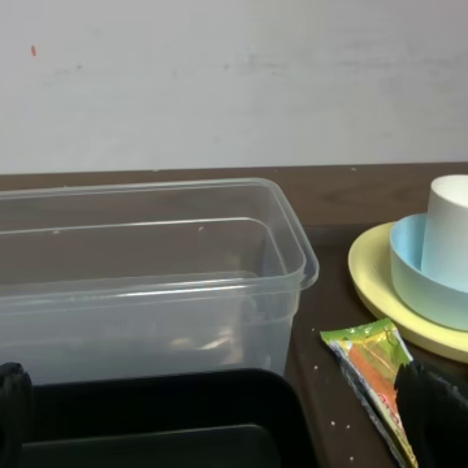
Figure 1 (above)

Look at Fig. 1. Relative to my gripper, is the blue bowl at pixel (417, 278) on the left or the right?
Right.

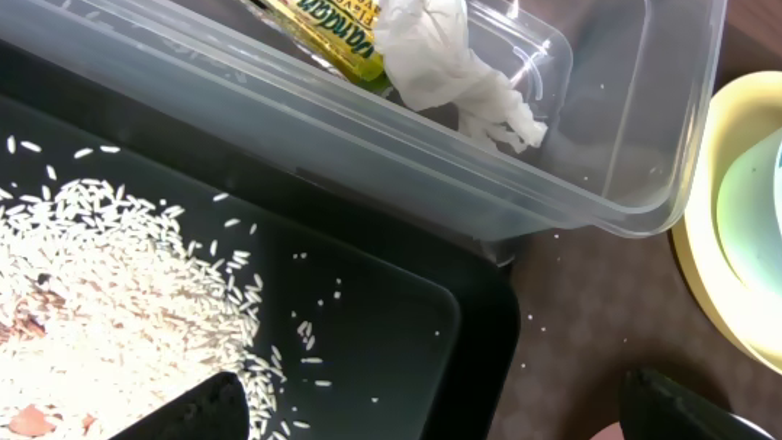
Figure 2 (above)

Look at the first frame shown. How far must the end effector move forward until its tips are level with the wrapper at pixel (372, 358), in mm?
157 mm.

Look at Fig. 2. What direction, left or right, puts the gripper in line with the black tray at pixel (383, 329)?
Left.

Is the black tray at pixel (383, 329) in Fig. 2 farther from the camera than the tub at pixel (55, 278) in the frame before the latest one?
No.

